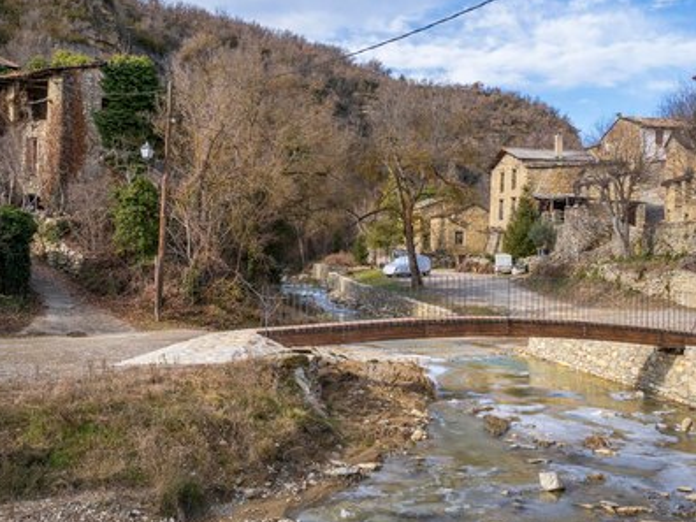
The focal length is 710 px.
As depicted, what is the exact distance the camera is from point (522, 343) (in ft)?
90.7

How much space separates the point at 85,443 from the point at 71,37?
5617 centimetres

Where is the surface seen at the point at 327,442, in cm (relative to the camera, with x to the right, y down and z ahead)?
(-36, 324, 1297)

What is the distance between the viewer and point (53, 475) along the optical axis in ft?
32.2

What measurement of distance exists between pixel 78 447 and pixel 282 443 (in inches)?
128

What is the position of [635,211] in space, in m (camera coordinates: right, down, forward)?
(18.11, -3.12, 44.68)

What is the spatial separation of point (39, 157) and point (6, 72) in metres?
8.97

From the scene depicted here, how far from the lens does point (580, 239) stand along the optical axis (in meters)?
40.7

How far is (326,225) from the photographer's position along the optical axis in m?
40.5

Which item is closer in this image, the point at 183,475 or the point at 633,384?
the point at 183,475

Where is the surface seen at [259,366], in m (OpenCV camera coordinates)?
(-1.76, 2.08, 14.23)

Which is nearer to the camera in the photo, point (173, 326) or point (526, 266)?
point (173, 326)

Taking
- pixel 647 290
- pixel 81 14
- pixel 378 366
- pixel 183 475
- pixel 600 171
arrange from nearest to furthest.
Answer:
pixel 183 475
pixel 378 366
pixel 647 290
pixel 600 171
pixel 81 14

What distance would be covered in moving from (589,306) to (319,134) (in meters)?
13.8

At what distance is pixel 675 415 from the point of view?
17260 mm

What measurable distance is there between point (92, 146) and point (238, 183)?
1015 centimetres

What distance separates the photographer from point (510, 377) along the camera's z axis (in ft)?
71.0

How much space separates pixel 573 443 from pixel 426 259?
31.2 meters

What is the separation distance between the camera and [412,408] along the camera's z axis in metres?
16.2

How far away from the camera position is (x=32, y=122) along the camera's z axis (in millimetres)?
32509

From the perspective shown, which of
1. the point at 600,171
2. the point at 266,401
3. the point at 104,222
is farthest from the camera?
the point at 600,171

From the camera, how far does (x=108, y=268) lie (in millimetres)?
23939
